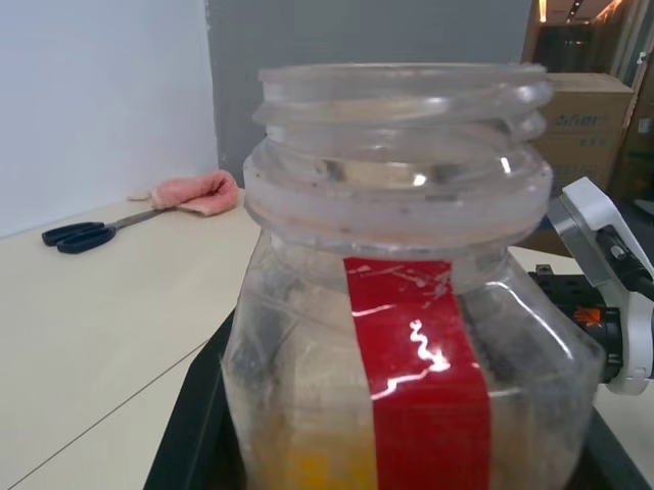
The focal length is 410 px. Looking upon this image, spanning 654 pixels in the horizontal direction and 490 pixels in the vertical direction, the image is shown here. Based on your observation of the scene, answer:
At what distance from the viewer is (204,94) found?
80.8cm

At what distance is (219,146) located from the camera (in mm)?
865

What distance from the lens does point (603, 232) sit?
7.10 inches

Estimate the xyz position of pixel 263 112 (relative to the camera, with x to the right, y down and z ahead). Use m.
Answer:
(-0.012, -0.026, 0.076)

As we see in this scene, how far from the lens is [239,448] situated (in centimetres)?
6.1

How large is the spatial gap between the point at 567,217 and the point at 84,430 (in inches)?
12.05

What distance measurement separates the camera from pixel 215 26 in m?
0.775

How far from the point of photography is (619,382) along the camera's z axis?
20.1cm

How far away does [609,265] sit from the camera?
0.185 m

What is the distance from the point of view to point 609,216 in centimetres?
17.9

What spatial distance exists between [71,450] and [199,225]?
378mm

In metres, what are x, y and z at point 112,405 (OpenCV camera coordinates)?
(-0.146, 0.109, 0.271)

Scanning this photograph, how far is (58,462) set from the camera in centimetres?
23.1

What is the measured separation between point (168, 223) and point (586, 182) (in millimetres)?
535

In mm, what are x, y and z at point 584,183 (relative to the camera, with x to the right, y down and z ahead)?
(125, -31, 194)

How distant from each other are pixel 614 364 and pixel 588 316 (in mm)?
27

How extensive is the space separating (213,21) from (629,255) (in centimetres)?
82.4
